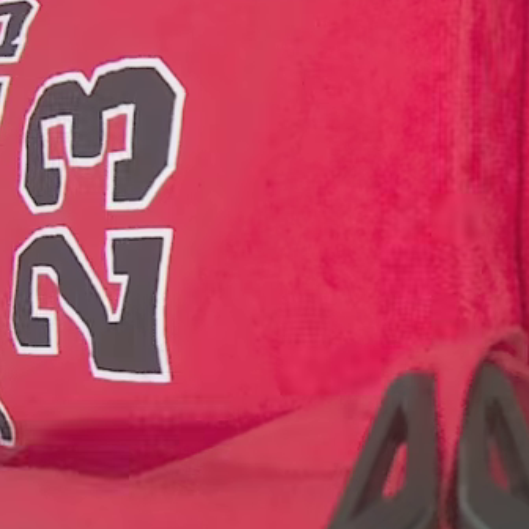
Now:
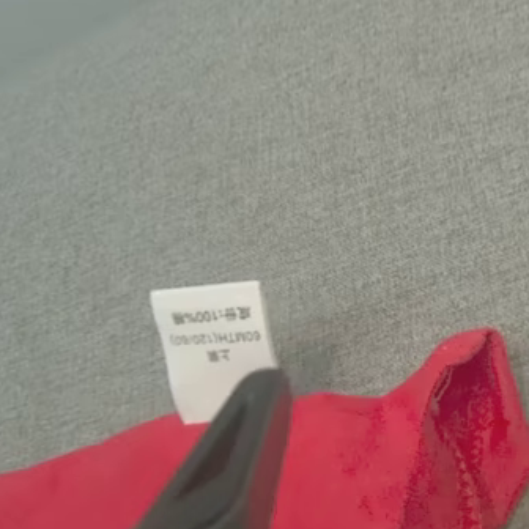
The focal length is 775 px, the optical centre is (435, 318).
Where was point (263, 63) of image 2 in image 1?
out of view
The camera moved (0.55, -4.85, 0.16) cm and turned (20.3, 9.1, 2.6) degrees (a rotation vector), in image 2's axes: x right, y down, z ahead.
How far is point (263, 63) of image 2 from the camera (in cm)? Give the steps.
Same point in image 1: out of view, so can't triangulate
Depth by eye ≈ 25.2 cm
